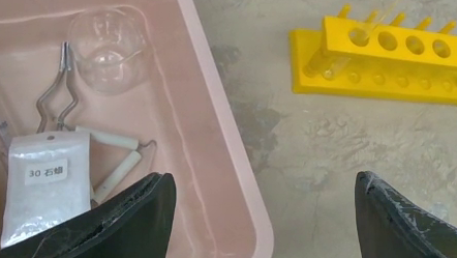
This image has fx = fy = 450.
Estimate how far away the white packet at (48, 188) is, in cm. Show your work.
True span: about 6.0 cm
Opposite edges: (6, 188), (90, 188)
Span in the image = 90 - 6 = 84 px
Depth = focal length * true span / span in the image = 450 * 6.0 / 84 = 32.1 cm
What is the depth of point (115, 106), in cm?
42.0
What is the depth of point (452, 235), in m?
0.091
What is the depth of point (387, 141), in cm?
50.4
